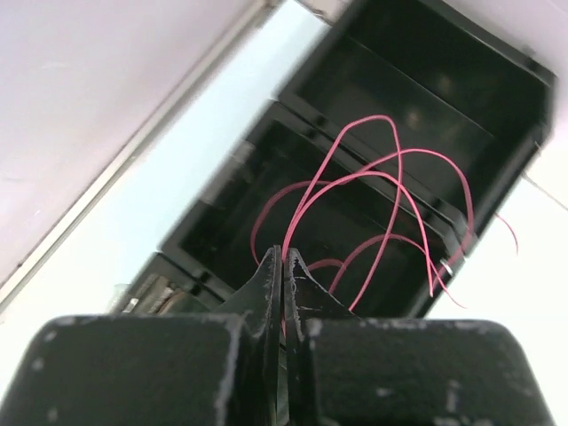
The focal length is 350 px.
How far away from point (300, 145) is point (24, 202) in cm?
23.6

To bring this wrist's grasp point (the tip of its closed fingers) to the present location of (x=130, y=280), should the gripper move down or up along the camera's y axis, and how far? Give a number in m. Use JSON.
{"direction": "down", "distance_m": 0.037}

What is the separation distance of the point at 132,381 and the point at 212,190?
0.197m

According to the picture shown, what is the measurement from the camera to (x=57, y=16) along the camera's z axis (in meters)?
0.202

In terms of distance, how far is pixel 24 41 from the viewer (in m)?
0.197

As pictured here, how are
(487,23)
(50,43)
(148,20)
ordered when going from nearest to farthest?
1. (50,43)
2. (487,23)
3. (148,20)

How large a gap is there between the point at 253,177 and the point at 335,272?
104mm

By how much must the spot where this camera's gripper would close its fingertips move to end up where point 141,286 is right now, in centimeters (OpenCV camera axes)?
(-9.1, 2.7, 7.1)

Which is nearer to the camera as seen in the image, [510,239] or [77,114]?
[77,114]

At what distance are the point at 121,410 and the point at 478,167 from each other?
12.75 inches

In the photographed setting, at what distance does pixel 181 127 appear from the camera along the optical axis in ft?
1.019

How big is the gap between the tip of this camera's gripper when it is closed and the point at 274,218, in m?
0.149

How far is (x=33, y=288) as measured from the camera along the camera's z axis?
0.299 m

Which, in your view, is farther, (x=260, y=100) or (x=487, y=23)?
(x=260, y=100)

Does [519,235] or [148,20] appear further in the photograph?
[519,235]

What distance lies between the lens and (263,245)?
0.296 m

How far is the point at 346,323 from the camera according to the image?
0.114 feet

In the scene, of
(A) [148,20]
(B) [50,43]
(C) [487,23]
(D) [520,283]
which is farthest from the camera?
(D) [520,283]

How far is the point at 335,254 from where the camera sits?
293mm

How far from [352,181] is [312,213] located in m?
0.068

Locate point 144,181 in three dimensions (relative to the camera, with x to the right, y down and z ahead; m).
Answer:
(-0.126, -0.030, 0.306)

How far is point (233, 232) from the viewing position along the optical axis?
0.298 m

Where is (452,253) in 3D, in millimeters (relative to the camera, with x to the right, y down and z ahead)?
(114, 26, 239)

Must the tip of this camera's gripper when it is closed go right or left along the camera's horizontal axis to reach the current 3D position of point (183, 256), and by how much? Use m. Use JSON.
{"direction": "left", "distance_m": 0.063}

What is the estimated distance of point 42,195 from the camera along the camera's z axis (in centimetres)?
29.7

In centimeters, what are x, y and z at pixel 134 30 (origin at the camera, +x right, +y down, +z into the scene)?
(-11.4, -13.8, 25.6)

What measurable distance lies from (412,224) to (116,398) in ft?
0.740
